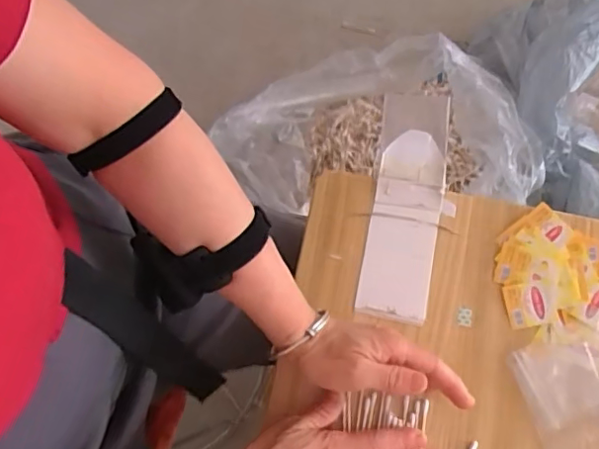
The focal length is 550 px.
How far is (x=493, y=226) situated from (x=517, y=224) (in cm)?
2.1

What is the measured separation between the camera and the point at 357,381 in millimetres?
397

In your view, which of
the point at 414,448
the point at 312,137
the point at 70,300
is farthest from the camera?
the point at 312,137

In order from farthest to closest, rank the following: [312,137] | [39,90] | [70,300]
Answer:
1. [312,137]
2. [70,300]
3. [39,90]

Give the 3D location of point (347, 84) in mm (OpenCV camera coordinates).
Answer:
(92, -267, 1039)

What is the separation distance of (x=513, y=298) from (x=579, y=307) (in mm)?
57

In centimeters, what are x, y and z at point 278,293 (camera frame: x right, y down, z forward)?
(-1.5, 5.0, 41.1)

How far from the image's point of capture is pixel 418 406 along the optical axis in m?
0.457

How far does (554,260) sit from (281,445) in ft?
0.905

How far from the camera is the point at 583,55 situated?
0.825 metres

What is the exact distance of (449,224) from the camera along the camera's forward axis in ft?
1.644

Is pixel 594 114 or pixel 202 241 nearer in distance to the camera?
pixel 202 241

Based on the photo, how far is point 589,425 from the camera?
1.429 feet

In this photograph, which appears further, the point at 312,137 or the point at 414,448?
the point at 312,137

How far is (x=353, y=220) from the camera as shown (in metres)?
0.507

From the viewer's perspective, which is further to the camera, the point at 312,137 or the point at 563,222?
the point at 312,137

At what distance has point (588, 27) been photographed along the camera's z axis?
2.847ft

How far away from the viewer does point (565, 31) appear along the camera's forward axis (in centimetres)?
87.8

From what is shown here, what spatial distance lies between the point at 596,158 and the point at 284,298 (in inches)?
28.75

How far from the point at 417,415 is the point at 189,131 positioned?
0.951 feet

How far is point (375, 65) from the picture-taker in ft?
3.244

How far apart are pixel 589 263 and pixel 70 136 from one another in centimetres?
42.2

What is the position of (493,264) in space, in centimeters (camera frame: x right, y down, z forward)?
(17.5, 3.6, 48.4)
